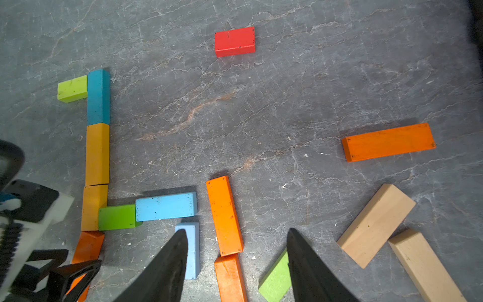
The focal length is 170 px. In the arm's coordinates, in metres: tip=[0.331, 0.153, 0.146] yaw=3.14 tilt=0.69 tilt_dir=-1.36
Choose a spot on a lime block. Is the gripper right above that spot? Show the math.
Lime block: at (72, 88)
Going straight down, the gripper lands at: (255, 208)
Error right in the picture ~ -0.313 m
Error up in the picture ~ 0.179 m
Picture right, in the arm's axes = (cos(yaw), sin(yaw)) = (cos(3.14), sin(3.14)) = (-1.000, 0.002)
Picture up, in the arm's axes = (-sin(yaw), cos(yaw)) = (-0.002, -1.000)
Move = error right * picture right + error up * picture up = -0.313 * (-1.000, 0.002) + 0.179 * (-0.002, -1.000) = (0.313, -0.180) m
New position = tip + move = (0.331, 0.153) + (0.313, -0.180) = (0.644, -0.027) m
Length of the move = sqrt(0.313**2 + (-0.180)**2) = 0.361 m
Lined up (within 0.02 m)? 0.361 >= 0.02, so no
